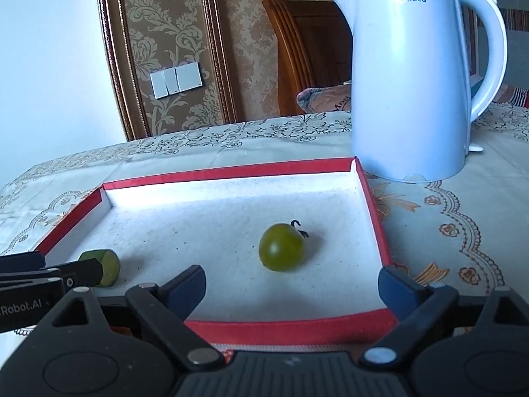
Which has the shorter real-world length, the light blue electric kettle or the round green tomato at pixel [282, 247]?
the round green tomato
The direction from the round green tomato at pixel [282, 247] to the light blue electric kettle in the image: down or up?
up
To get to the round green tomato at pixel [282, 247], must the light blue electric kettle move right or left in the picture?
left
